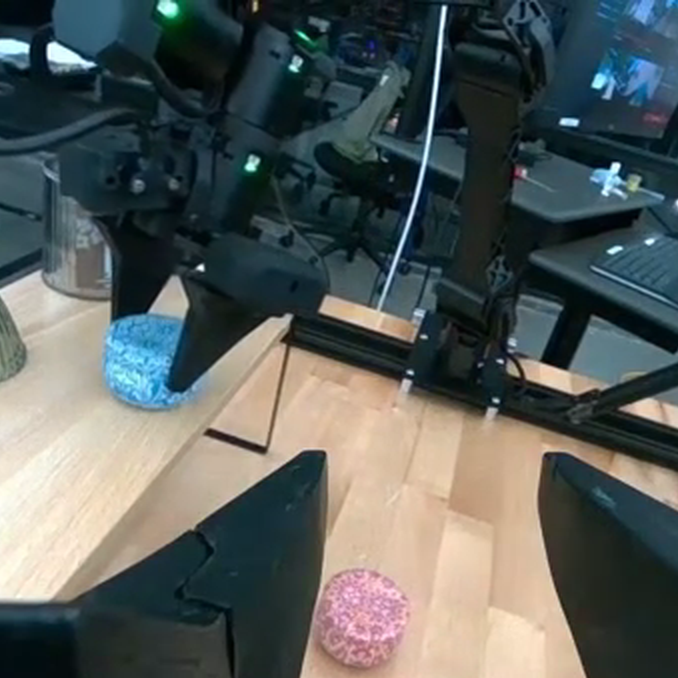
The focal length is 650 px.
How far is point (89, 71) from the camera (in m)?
2.076
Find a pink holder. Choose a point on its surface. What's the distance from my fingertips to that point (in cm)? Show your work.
Where the fingertips would meet: pixel (431, 480), depth ≈ 11.0 cm
Pink holder: pixel (363, 615), depth ≈ 43.8 cm
Ahead = object depth - fingertip depth = 43.8 - 11.0 = 32.8 cm
Right of the fingertips ≈ -1.6 cm
Down from the fingertips ≈ 14.9 cm
Distance = sqrt(ahead^2 + right^2 + down^2) = sqrt(32.8^2 + (-1.6)^2 + 14.9^2) = 36.1 cm
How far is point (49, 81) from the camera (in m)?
1.947
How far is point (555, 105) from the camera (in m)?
1.124
